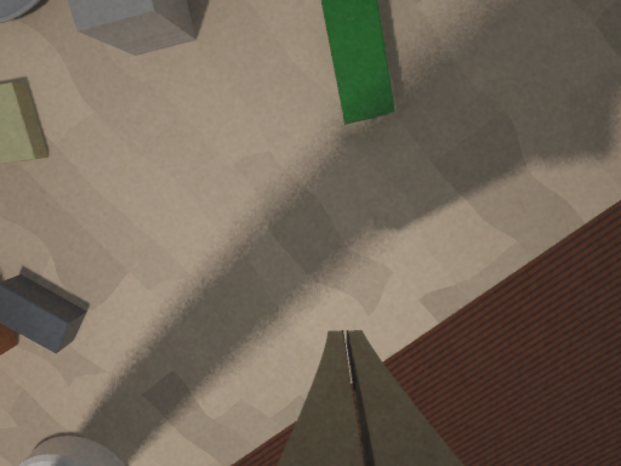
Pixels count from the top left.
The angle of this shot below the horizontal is 75 degrees.
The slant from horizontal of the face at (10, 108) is 0 degrees.
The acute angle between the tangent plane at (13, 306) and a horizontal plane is 0 degrees.
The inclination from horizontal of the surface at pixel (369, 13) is 0 degrees.
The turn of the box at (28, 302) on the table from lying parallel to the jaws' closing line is 32 degrees.
